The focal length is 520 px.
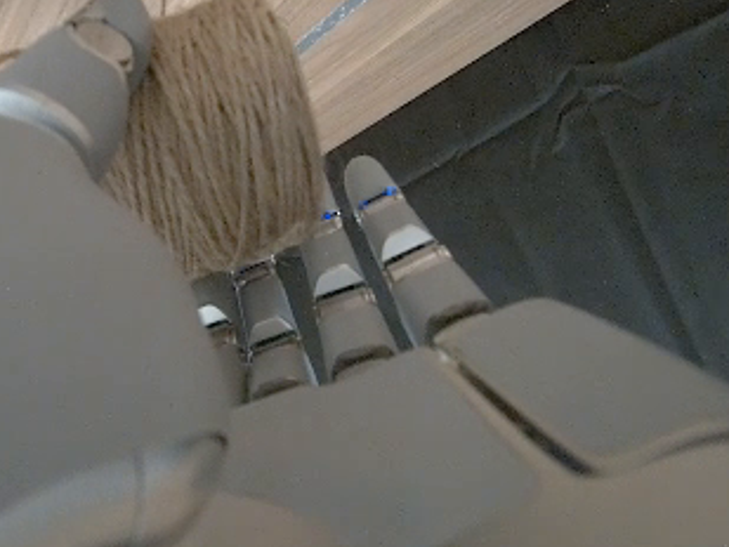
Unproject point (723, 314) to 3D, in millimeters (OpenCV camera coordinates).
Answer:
(280, 31, 546)

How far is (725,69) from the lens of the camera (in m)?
0.525

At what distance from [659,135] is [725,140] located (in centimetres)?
4.2

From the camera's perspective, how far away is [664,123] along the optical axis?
0.546 meters

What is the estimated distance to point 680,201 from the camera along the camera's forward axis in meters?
0.547

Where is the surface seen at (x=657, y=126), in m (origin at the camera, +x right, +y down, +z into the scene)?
(0.236, -0.118, 0.548)

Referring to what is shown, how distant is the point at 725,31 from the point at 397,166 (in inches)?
11.43

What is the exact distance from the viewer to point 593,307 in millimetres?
593

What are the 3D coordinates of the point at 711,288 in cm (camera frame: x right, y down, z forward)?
(27.2, 1.1, 54.6)

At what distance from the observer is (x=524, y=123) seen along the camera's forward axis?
60.1 centimetres

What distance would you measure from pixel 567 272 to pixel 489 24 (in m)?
0.233

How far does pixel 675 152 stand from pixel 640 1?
0.126m

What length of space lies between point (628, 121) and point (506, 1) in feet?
0.494

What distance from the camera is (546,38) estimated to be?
585 millimetres

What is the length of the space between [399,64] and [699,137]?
247 mm

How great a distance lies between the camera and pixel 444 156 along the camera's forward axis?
0.644 m

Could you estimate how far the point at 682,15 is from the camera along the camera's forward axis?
1.756 ft

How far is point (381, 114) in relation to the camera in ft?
2.176
